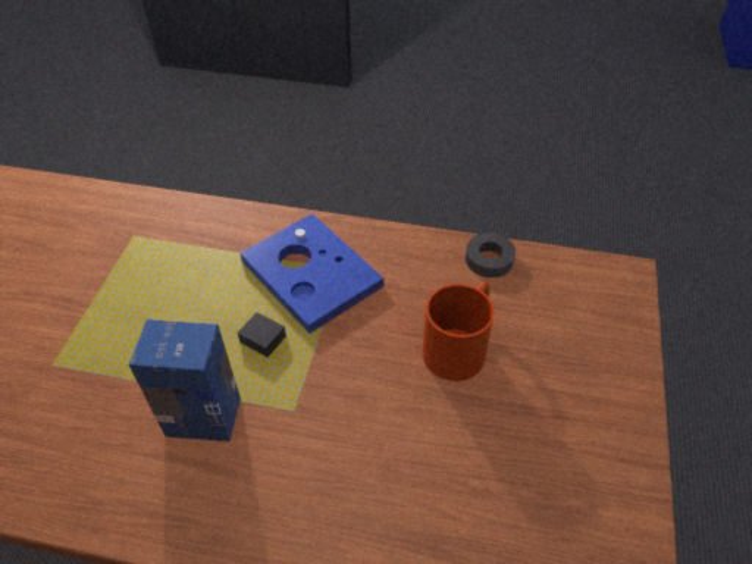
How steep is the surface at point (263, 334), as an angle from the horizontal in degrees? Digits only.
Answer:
1
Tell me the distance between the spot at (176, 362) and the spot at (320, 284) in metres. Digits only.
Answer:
0.27
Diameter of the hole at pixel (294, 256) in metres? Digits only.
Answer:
0.04
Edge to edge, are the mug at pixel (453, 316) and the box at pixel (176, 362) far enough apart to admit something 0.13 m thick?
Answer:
Yep
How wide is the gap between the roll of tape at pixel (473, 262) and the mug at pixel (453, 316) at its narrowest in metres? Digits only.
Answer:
0.07
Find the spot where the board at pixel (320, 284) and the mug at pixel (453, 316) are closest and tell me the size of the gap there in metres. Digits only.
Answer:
0.10
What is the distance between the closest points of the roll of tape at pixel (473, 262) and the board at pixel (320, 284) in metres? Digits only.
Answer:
0.12
